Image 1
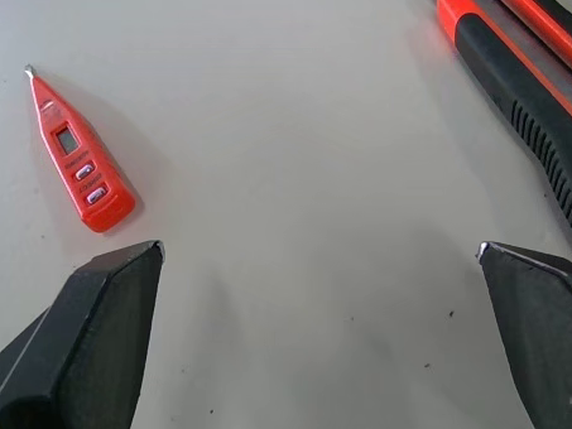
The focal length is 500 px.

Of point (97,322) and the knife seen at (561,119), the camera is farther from the knife seen at (561,119).
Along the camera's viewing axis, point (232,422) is 109 mm out.
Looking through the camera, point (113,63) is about 186 mm away.
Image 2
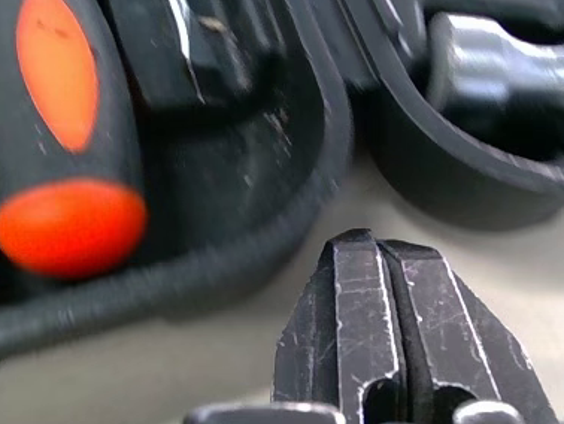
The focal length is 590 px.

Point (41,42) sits 95 mm from the camera.
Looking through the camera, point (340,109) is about 92 mm away.
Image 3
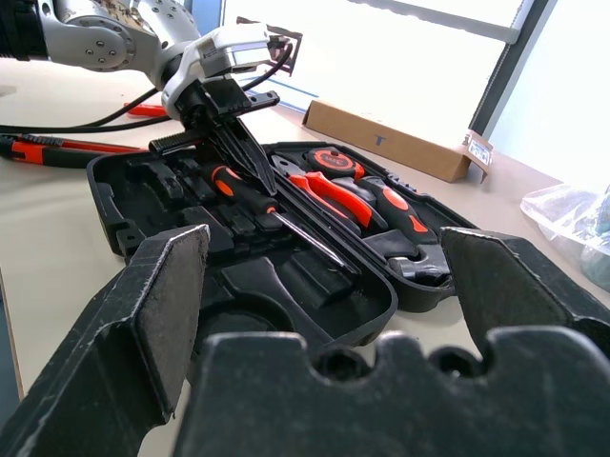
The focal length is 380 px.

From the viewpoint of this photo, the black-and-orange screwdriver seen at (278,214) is 294 mm away.
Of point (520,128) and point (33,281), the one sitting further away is point (520,128).
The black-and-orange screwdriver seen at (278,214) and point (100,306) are 234 mm apart.
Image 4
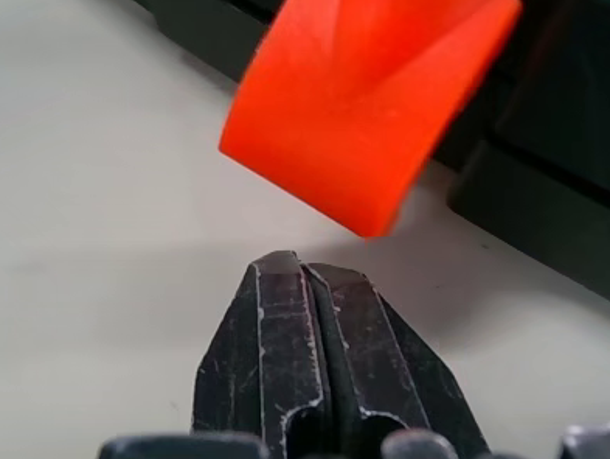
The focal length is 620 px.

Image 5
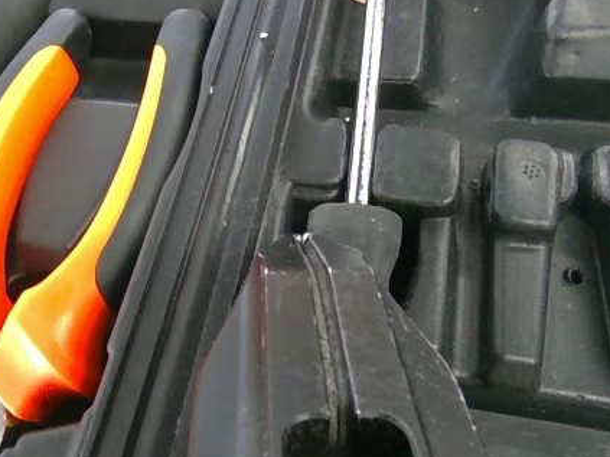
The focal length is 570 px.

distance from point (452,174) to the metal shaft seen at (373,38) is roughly 48 mm
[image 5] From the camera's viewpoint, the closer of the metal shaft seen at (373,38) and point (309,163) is point (309,163).
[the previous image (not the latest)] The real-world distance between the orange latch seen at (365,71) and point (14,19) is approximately 135 mm.
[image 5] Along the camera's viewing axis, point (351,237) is 110 mm out.
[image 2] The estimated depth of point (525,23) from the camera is 114 mm.
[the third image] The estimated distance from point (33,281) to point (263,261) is 139 mm.
